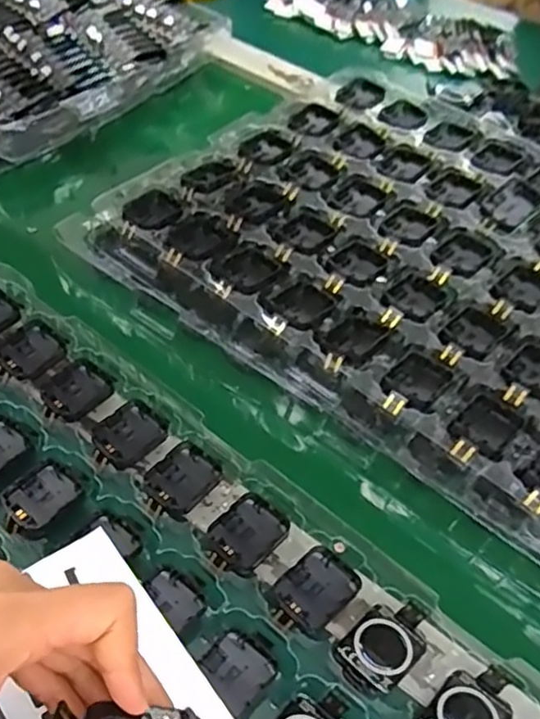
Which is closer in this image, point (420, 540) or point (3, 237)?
point (420, 540)

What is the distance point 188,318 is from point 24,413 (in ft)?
0.452

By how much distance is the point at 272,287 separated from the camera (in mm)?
464

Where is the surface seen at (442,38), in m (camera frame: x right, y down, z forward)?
(0.168, -0.321, 0.824)

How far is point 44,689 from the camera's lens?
211 millimetres

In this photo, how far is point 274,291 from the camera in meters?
0.462

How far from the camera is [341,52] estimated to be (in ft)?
2.700

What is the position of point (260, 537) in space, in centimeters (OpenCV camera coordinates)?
(-0.6, 9.7, 34.0)

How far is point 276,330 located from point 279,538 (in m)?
0.150

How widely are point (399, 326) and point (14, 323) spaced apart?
25.3 centimetres

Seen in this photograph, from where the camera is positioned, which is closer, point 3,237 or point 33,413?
point 33,413

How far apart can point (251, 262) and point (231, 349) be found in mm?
69

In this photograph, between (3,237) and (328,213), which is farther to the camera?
(3,237)

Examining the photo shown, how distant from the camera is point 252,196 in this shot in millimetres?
539

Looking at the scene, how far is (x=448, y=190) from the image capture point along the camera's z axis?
58.2cm

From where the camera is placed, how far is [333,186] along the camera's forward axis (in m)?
0.565

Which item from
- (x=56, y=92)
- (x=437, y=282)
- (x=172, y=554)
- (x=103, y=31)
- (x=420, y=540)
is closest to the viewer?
(x=172, y=554)

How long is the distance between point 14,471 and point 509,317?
0.341 metres

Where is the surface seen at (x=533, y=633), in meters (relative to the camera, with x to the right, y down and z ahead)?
(0.155, 0.166, 0.389)

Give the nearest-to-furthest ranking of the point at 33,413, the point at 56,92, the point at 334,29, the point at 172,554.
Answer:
the point at 172,554, the point at 33,413, the point at 56,92, the point at 334,29

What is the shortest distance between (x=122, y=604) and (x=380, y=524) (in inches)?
10.51

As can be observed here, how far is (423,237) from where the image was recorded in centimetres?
53.3

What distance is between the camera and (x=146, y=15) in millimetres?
707
